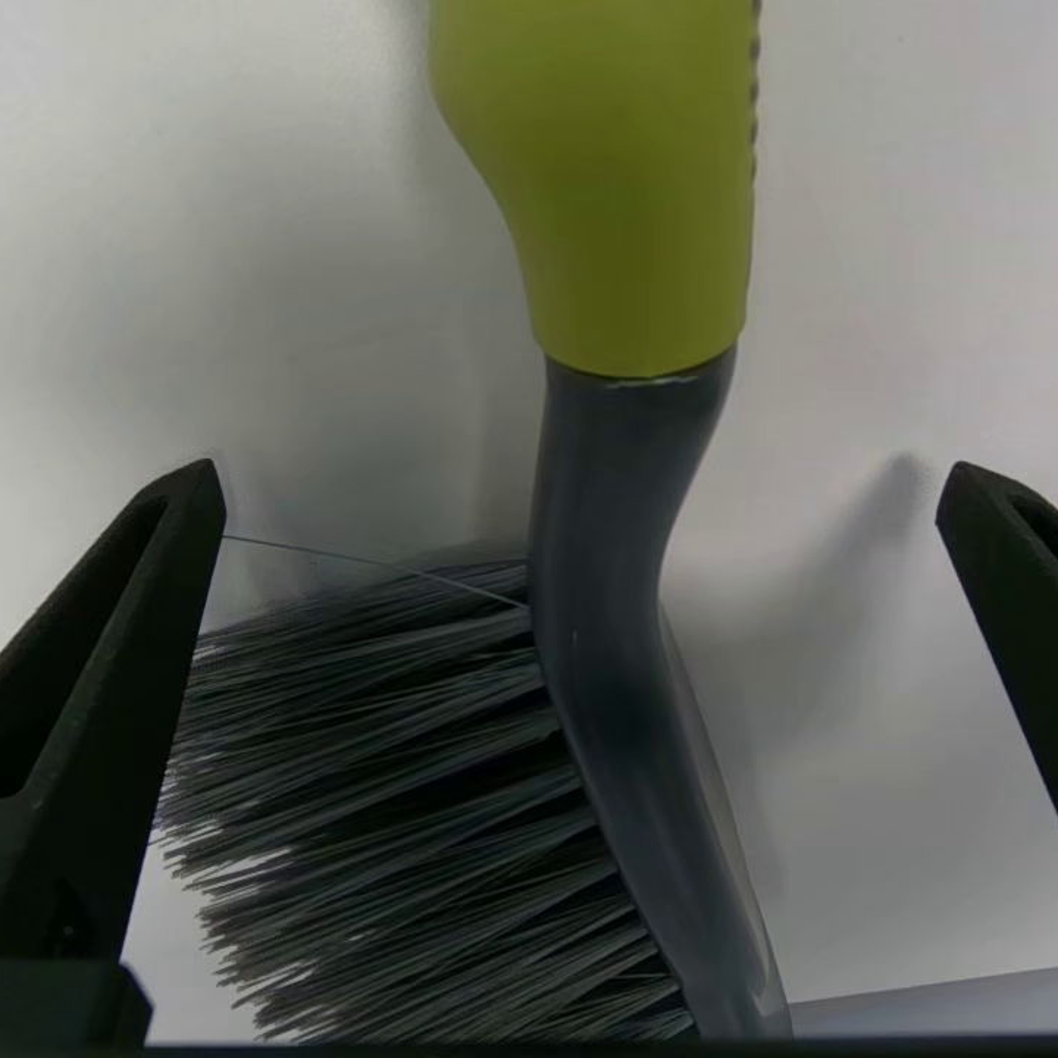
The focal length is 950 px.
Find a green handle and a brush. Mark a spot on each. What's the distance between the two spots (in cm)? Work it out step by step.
Green handle: pixel (591, 90), depth ≈ 7.4 cm
Brush: pixel (447, 817), depth ≈ 12.7 cm
Difference across the image ≈ 7.4 cm
Depth difference = 12.7 - 7.4 = 5.3 cm
Total distance = √(difference across the image² + depth difference²) = √(7.4² + 5.3²) = 9.1 cm
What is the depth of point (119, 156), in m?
0.104
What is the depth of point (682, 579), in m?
0.146
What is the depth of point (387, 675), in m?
0.127
